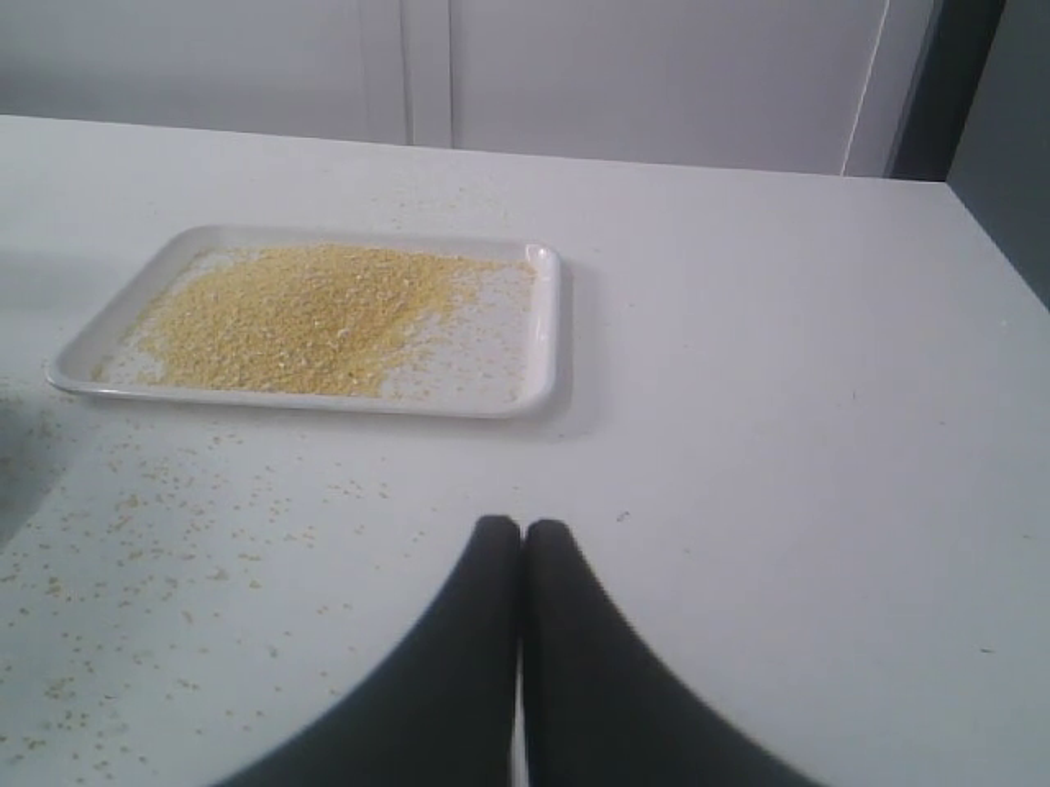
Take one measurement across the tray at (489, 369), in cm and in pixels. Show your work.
True size ~ 26.8 cm
Edge pixels: (104, 308), (556, 332)
Size in pixels = sqrt((556 - 104)**2 + (332 - 308)**2) = 453 px
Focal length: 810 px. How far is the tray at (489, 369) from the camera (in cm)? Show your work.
Depth = focal length * true size / size in pixels = 810 * 26.8 / 453 = 47.9 cm
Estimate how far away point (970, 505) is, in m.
0.368
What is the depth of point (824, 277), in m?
0.534
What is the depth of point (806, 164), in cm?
91.7
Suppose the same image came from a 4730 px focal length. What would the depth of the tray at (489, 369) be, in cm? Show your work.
Depth = focal length * true size / size in pixels = 4730 * 26.8 / 453 = 279.8 cm
